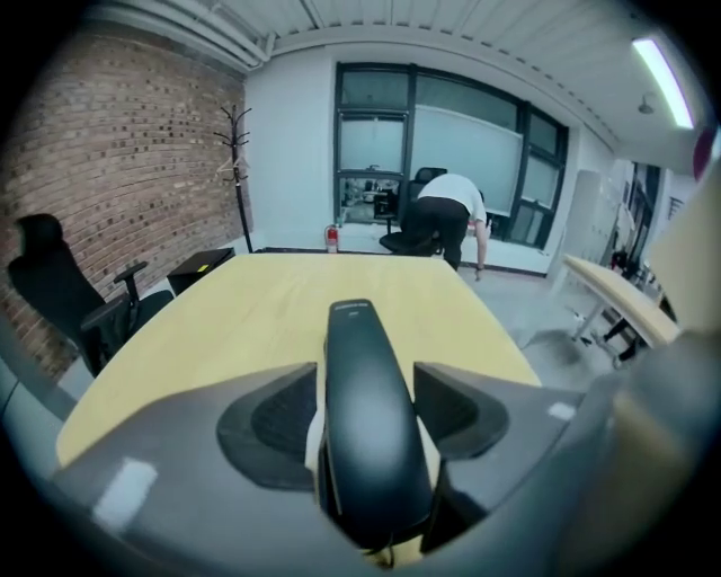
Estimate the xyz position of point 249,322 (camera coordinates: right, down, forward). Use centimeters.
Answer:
(-15.9, 5.8, 21.1)

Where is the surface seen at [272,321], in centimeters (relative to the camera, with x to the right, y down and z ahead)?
(-12.5, 5.5, 21.6)

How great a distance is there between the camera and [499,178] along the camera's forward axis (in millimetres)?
1751

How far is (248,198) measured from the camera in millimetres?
1931

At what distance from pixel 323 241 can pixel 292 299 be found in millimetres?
2072

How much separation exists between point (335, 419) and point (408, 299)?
9.05 inches

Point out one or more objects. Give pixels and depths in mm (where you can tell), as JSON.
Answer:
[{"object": "black chair", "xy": [62, 299]}, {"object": "brick wall", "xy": [125, 170]}, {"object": "black telephone", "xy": [366, 418], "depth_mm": 65}]

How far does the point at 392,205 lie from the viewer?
7.266 feet

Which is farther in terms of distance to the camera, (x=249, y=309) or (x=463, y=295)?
(x=463, y=295)

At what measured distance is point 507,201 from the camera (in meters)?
1.877

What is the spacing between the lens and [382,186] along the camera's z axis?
2.108 m

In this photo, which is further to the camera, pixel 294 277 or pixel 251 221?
pixel 251 221

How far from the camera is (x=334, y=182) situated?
6.687 feet

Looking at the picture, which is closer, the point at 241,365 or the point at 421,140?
the point at 241,365

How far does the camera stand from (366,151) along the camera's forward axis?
1.875 metres

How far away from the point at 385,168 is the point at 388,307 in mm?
2290

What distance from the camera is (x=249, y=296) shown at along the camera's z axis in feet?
0.870

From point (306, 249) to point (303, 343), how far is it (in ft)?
7.470
